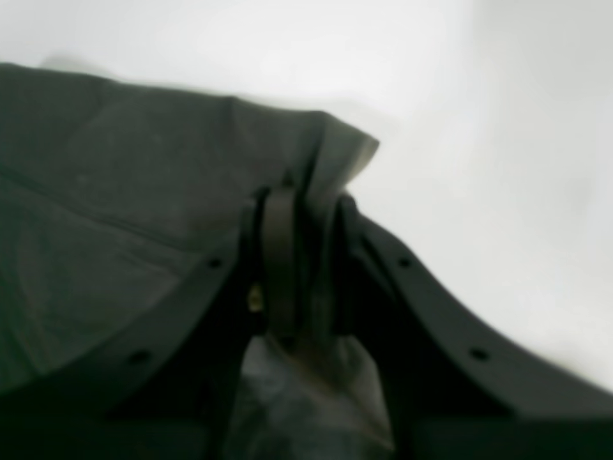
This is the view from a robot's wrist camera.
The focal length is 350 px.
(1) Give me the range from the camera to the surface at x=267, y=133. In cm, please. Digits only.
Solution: 13.5
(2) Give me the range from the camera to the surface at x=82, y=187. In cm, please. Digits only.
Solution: 14.4
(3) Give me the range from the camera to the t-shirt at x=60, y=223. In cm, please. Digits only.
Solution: 14.2
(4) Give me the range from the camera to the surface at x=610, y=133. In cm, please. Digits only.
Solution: 14.2
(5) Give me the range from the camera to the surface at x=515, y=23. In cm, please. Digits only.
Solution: 14.9
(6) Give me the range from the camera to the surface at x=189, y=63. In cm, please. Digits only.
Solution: 18.1
